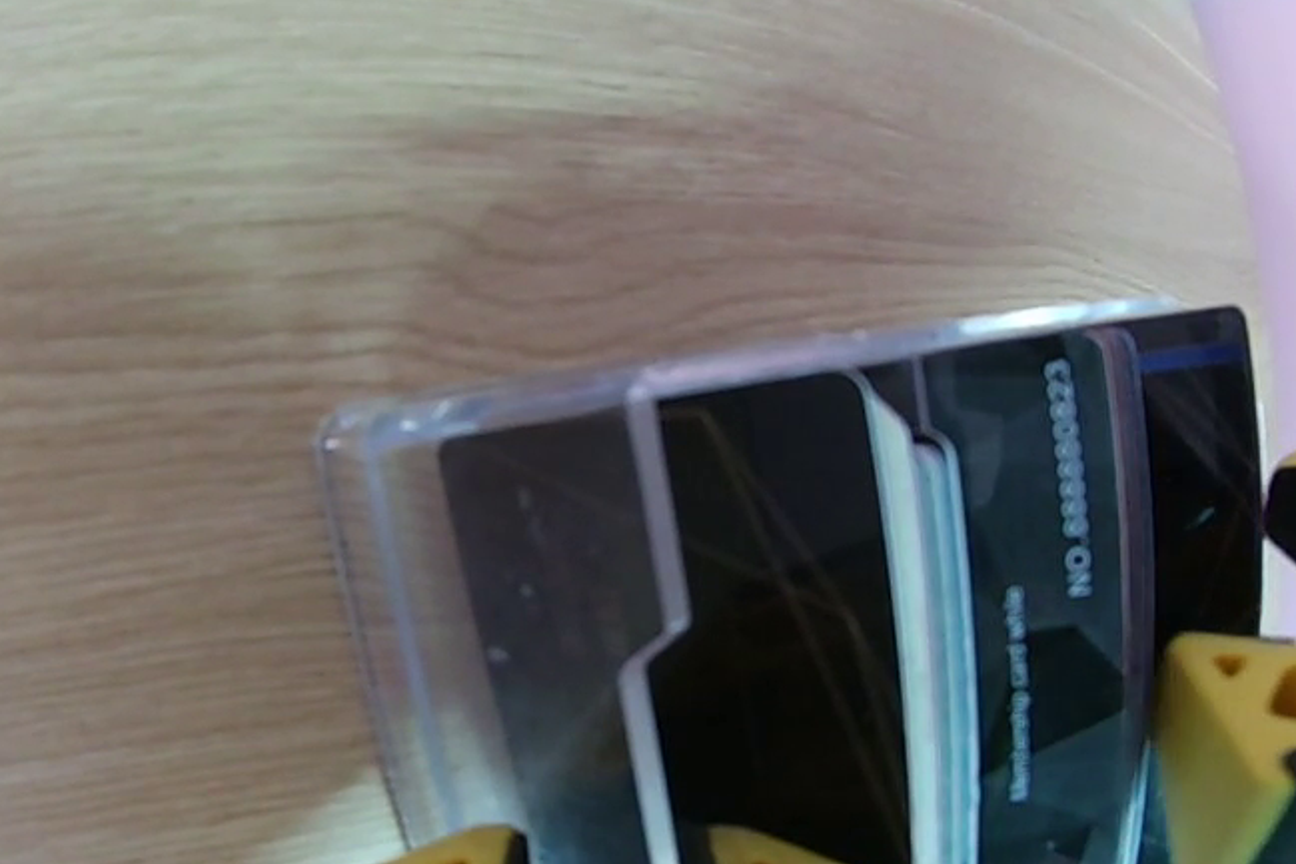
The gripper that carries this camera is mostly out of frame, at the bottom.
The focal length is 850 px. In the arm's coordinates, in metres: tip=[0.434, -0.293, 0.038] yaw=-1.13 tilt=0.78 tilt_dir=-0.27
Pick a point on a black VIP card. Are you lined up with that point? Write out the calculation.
Black VIP card: at (1027, 406)
Where the gripper would land if lowered vertically: (619, 855)
Offset right in the image ≈ 0.030 m
Offset up in the image ≈ 0.052 m
Image right, in the arm's axes = (cos(yaw), sin(yaw)) = (cos(-1.13), sin(-1.13)) = (0.427, -0.904)
Image up, in the arm's axes = (-sin(yaw), cos(yaw)) = (0.904, 0.427)
Move = offset right * image right + offset up * image up = 0.030 * (0.427, -0.904) + 0.052 * (0.904, 0.427) = (0.060, -0.005) m
New position = tip + move = (0.434, -0.293) + (0.060, -0.005) = (0.494, -0.298) m
Length of the move = sqrt(0.060^2 + (-0.005)^2) = 0.060 m
Lined up (within 0.02 m)? 0.060 >= 0.02, so no
